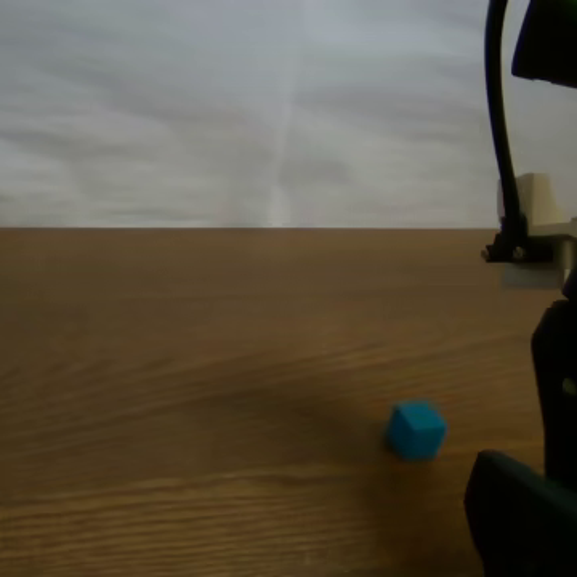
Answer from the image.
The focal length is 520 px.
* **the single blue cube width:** 1.5 inches
